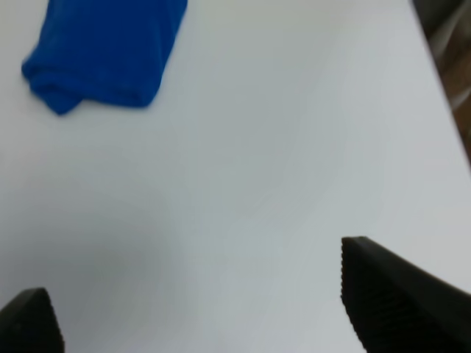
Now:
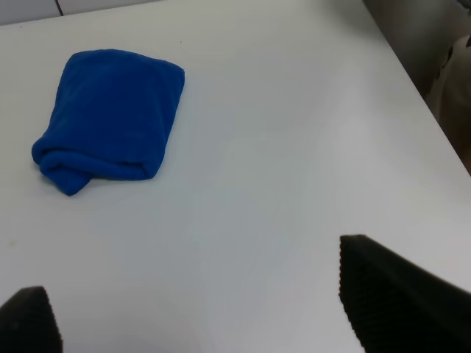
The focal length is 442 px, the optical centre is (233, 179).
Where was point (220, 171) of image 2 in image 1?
[215, 108]
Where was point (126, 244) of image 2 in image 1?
[115, 174]
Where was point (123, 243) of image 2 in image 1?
[111, 173]
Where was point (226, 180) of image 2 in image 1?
[220, 119]
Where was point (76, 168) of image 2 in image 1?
[67, 89]
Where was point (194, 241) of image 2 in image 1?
[182, 180]
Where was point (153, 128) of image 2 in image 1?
[150, 54]
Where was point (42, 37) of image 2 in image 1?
out of view
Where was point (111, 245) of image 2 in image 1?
[99, 173]
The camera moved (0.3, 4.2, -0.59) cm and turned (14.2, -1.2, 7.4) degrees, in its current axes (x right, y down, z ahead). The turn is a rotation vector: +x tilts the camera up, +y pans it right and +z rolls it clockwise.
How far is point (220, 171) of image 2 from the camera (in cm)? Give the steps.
In image 1: (215, 108)
Lens distortion: small
Corrected for the turn = (215, 108) rotated by (-14.2, 1.2, -7.4) degrees = (223, 220)
Disparity in y = 220 − 171 = 49 px
Pixels from centre = 220 − 179 = 41 px
Depth = (focal length × move down − pixels from centre × move ahead) ÷ disparity = (442 × 4.2 − 41 × (-0.59)) ÷ 49 = (1856.4 − (-24.19)) ÷ 49 = 1880.59 ÷ 49 = 38.4 cm
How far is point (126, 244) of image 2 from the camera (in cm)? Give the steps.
In image 1: (115, 174)
Lens distortion: small
Corrected for the turn = (115, 174) rotated by (-14.2, 1.2, -7.4) degrees = (129, 300)
Disparity in y = 300 − 244 = 56 px
Pixels from centre = 300 − 179 = 121 px
Depth = (focal length × move down − pixels from centre × move ahead) ÷ disparity = (442 × 4.2 − 121 × (-0.59)) ÷ 56 = (1856.4 − (-71.39)) ÷ 56 = 1927.79 ÷ 56 = 34.4 cm
